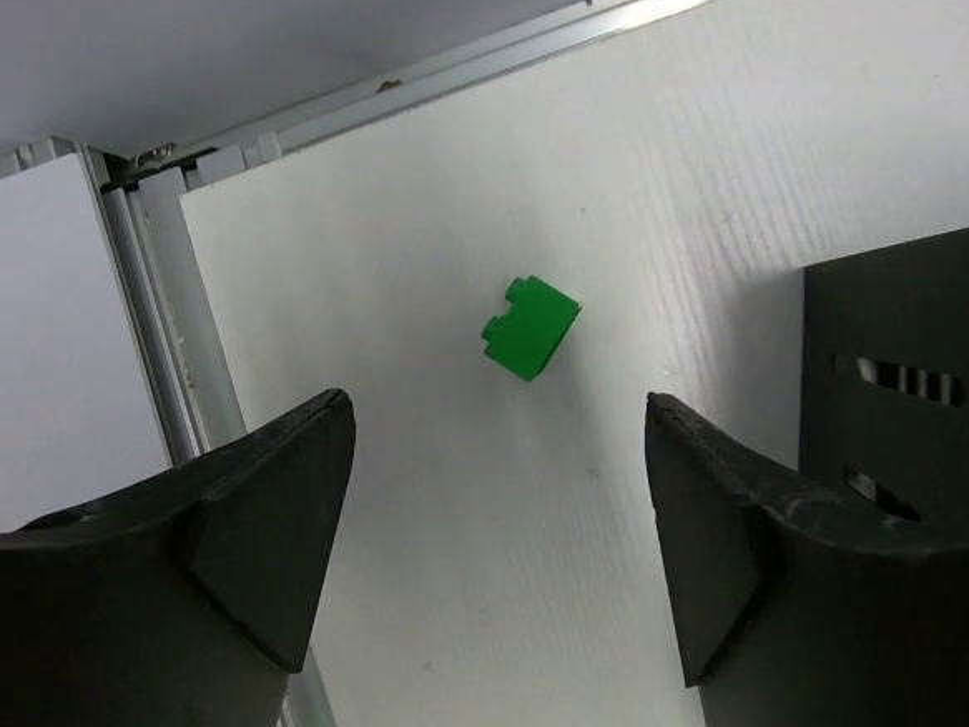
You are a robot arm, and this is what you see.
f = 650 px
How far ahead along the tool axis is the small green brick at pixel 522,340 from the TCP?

5.6 centimetres

